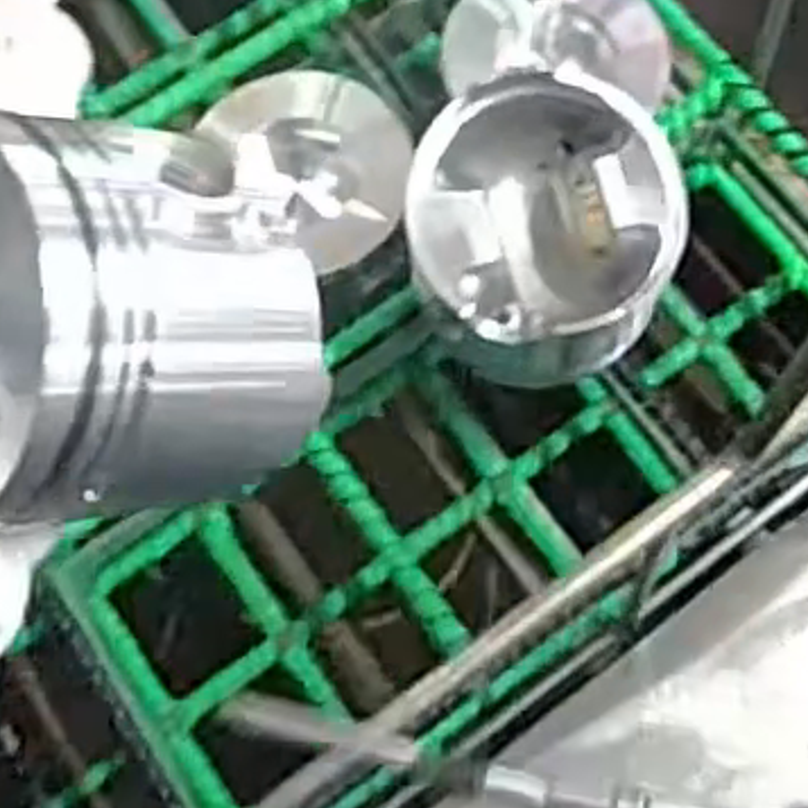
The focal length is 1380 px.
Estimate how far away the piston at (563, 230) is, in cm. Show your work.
Endpoints: (541, 71), (541, 390)
Real size ≈ 13.7 cm
Size in the image = 390 − 71 = 319 px
Distance from the camera = focal length × real size / size in the image = 1380 × 13.7 / 319 = 59.3 cm
